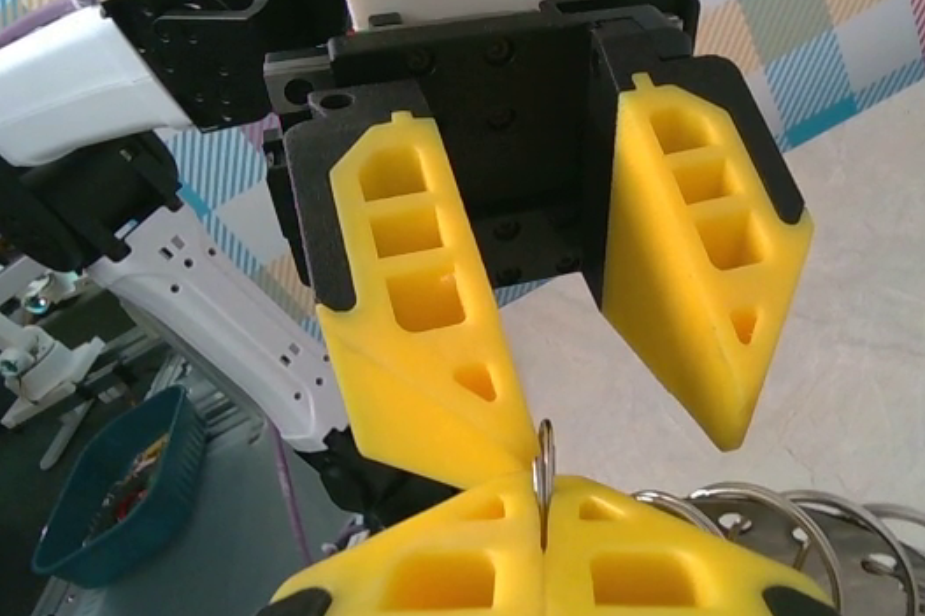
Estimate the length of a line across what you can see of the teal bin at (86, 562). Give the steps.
Actual span ≈ 25.3 cm
Edges: (84, 586), (183, 388)
Span in the image = √((183 − 84)² + (586 − 388)²) = 221 px
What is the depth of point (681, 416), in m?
0.55
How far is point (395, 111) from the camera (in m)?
0.13
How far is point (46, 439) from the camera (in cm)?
121.1
